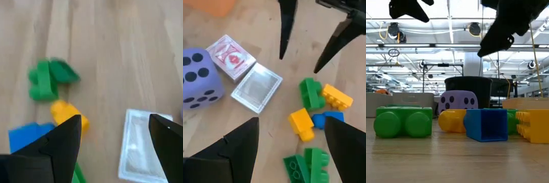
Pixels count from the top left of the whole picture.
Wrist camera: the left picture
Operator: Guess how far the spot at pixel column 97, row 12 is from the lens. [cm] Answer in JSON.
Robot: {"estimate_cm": 35.0}
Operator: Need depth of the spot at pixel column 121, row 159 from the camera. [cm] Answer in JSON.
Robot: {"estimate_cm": 20.3}
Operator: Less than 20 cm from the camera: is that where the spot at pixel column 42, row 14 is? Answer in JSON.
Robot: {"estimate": false}
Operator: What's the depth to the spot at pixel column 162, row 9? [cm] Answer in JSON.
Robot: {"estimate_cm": 34.2}
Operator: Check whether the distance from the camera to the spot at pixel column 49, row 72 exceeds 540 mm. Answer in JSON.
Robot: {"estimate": false}
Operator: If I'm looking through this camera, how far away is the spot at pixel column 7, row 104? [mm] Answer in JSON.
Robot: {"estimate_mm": 271}
